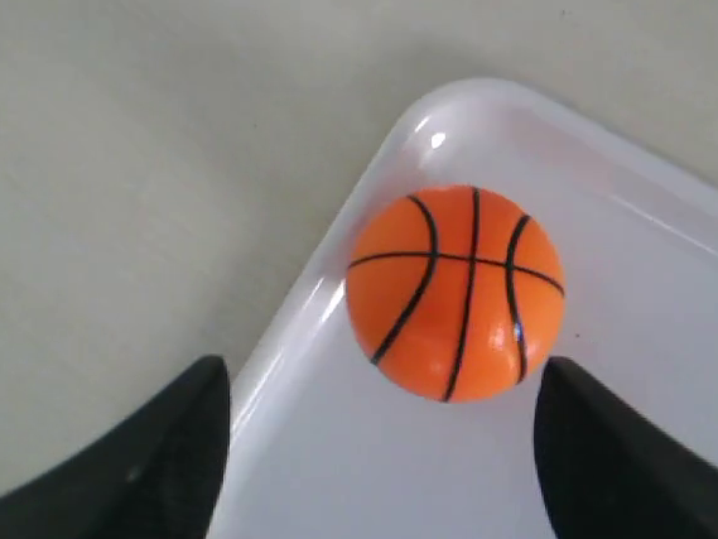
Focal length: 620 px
Check whether the end effector's approach axis comes within 3.3 cm of the orange ball.

Yep.

Does the end effector need a leftward or rightward shift to align with the white tray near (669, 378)? Reply in plain English.

Right.

How far ahead of your fingertips is the white tray, counting only the way the gripper faces? Reply in plain English.

6 cm more.

